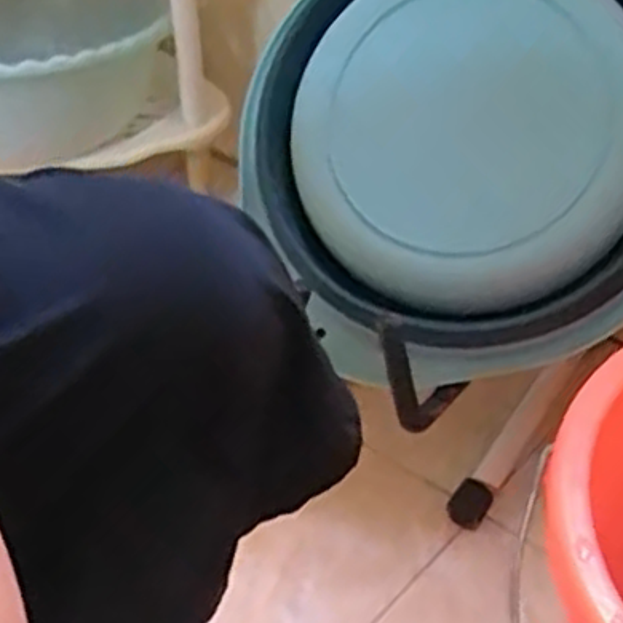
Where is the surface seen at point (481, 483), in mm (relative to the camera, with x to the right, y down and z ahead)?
(142, 143, 818)

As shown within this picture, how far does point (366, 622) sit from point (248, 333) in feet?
1.404

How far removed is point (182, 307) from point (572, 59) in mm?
486

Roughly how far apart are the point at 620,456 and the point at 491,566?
0.210 metres

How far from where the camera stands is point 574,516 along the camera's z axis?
43.7 centimetres

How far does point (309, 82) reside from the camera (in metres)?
0.815

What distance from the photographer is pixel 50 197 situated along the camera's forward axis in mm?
380

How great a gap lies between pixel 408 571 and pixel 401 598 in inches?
1.14

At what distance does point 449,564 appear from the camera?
0.776 m

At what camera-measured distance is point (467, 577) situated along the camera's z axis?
762mm

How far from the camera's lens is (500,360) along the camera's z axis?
2.452ft

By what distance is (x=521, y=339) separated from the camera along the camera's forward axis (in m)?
0.749

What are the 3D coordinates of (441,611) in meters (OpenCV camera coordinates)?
(0.099, 0.228, 0.741)

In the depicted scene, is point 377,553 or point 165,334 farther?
point 377,553

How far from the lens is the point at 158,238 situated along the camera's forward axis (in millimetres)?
384

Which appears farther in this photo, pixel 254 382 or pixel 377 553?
pixel 377 553

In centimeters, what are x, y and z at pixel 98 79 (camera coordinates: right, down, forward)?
(-20.4, -22.1, 98.4)

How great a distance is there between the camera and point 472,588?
2.471 feet

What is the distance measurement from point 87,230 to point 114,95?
0.650 m

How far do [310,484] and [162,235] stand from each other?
0.141 meters
